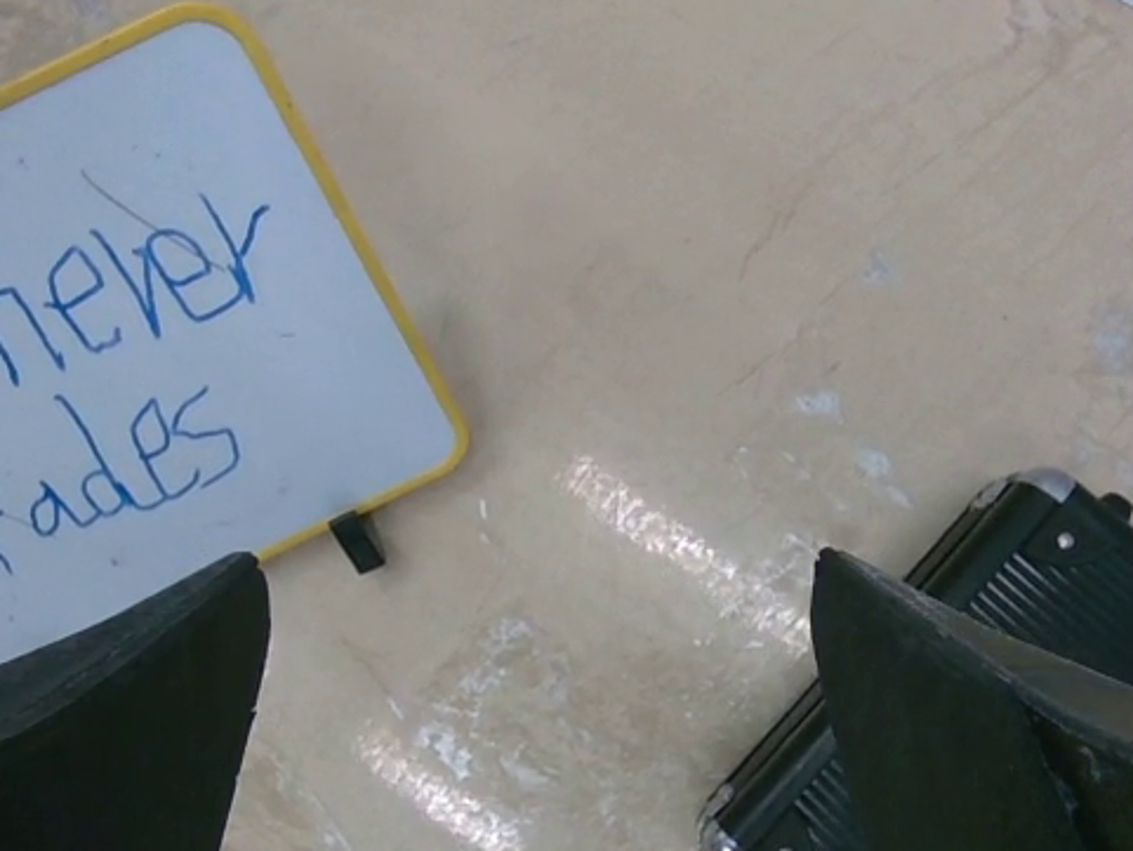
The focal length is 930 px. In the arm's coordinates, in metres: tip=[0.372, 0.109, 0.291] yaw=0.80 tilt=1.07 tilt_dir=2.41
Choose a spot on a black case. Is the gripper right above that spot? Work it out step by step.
Black case: at (1042, 562)
Where the gripper would land: (593, 614)
Gap right in the image ≈ 0.173 m
Gap up in the image ≈ 0.017 m
Image right, in the arm's axes = (cos(yaw), sin(yaw)) = (cos(0.80), sin(0.80)) = (0.697, 0.717)
Image up, in the arm's axes = (-sin(yaw), cos(yaw)) = (-0.717, 0.697)
Move = gap right × image right + gap up × image up = 0.173 × (0.697, 0.717) + 0.017 × (-0.717, 0.697) = (0.108, 0.136) m
Target = tip + move = (0.372, 0.109) + (0.108, 0.136) = (0.480, 0.245) m
Length of the move = √(0.108² + 0.136²) = 0.174 m
Lined up (within 0.02 m)? 0.174 ≥ 0.02, so no
